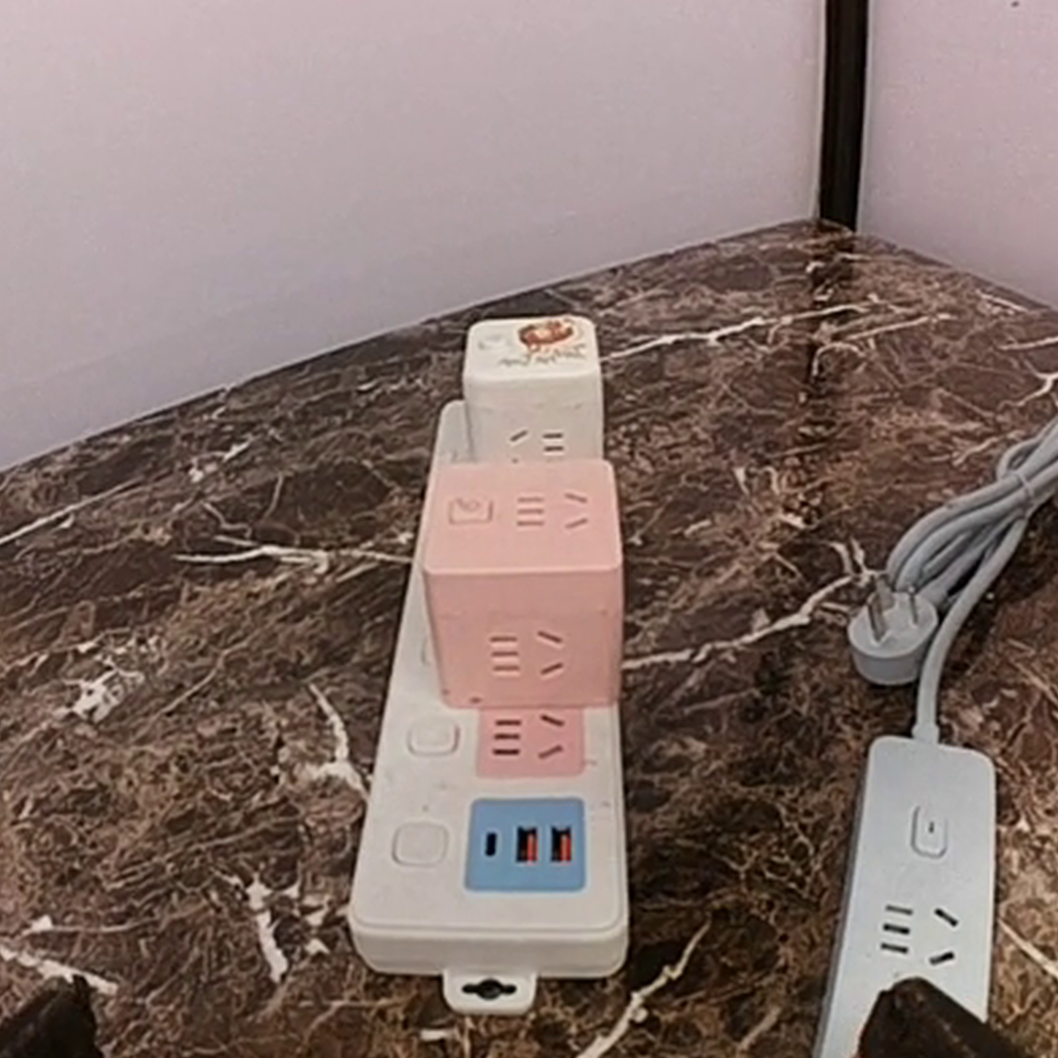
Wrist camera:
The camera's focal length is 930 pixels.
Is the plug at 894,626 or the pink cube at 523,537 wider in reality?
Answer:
the pink cube
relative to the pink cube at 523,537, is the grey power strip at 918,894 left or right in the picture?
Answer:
right
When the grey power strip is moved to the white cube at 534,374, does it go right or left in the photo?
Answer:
left
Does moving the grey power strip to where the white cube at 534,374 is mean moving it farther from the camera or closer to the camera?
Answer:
farther
